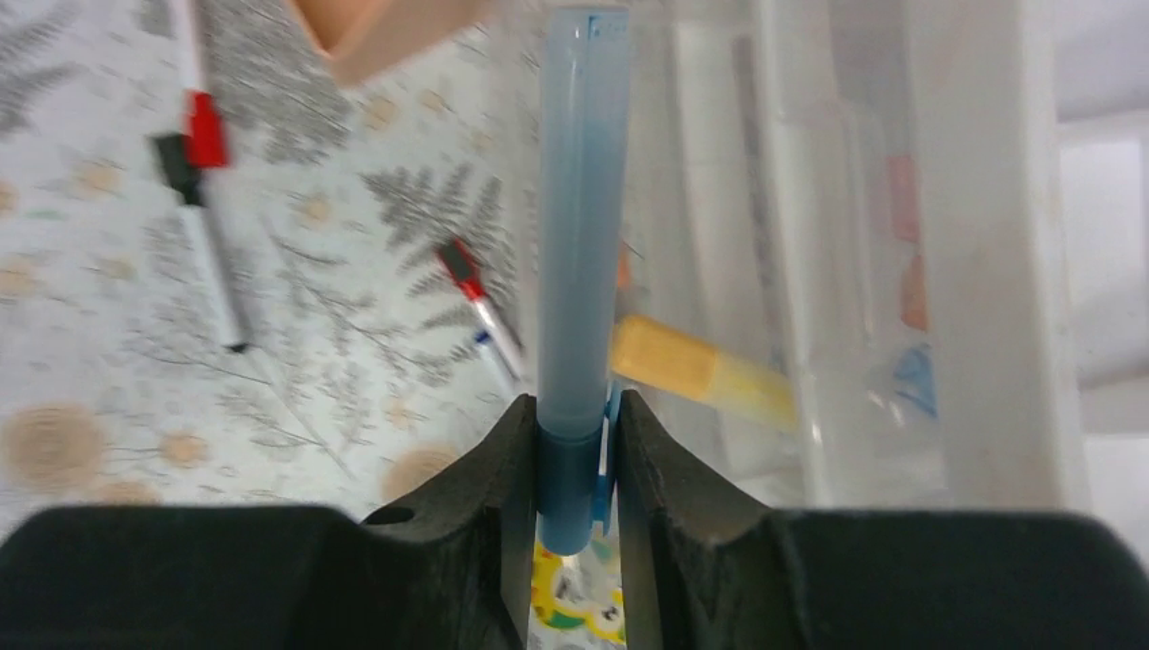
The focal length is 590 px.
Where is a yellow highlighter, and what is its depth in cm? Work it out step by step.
Pixel: (660, 358)
Edges: (697, 402), (716, 348)
Size in pixels = √((716 - 697)² + (402 - 348)²) = 57 px
True size ≈ 2.2 cm
Depth = focal length · true size / size in pixels = 590 · 2.2 / 57 = 22.8 cm
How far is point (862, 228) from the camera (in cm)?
19.4
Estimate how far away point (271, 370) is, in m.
0.29
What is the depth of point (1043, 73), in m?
0.11
